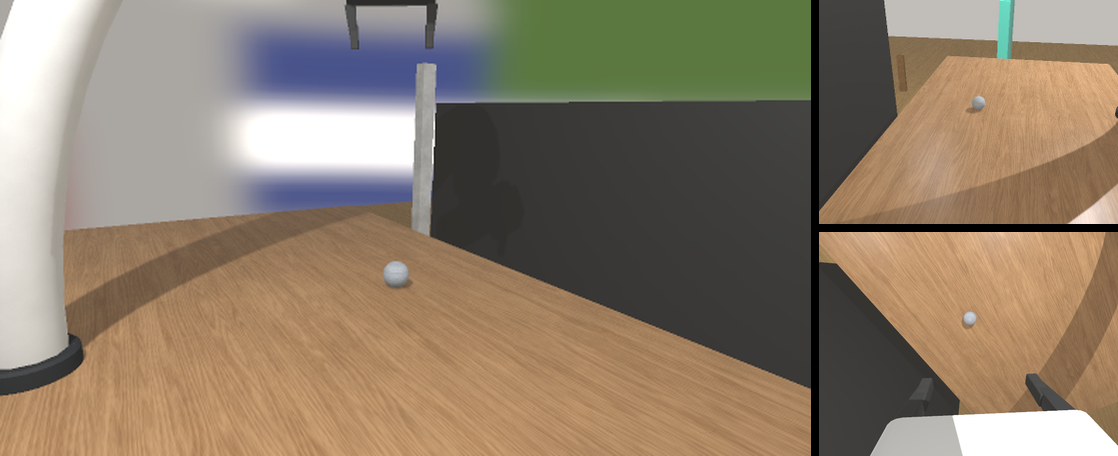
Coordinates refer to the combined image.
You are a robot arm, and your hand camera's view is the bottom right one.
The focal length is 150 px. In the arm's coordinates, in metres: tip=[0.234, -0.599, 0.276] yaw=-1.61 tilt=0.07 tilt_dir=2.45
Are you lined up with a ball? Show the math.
Ball: pixel (970, 318)
Where the gripper would land: (973, 308)
Gap right in the image ≈ -0.011 m
Gap up in the image ≈ -0.017 m
Image right, in the arm's axes = (cos(yaw), sin(yaw)) = (cos(-1.61), sin(-1.61)) = (-0.039, -0.999)
Image up, in the arm's axes = (-sin(yaw), cos(yaw)) = (0.999, -0.039)
Move = gap right × image right + gap up × image up = -0.011 × (-0.039, -0.999) + (-0.017) × (0.999, -0.039) = (-0.017, 0.012) m
Goal = tip + move = (0.234, -0.599) + (-0.017, 0.012) = (0.217, -0.587) m
Length of the move = √((-0.017)² + 0.012²) = 0.021 m
Lined up (within 0.02 m)? 0.021 ≥ 0.02, so no
